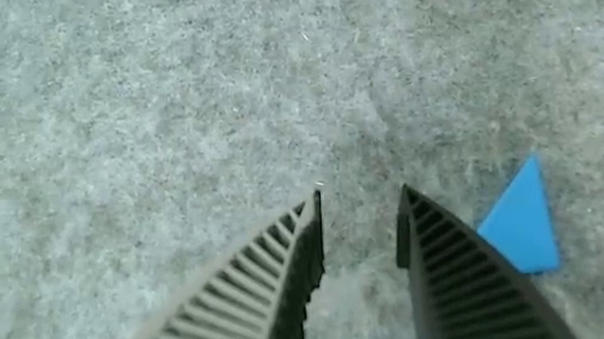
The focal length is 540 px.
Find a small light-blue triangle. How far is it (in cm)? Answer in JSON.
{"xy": [520, 220], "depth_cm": 16.2}
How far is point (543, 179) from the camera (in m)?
0.174
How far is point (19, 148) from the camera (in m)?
0.193
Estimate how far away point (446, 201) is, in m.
0.175
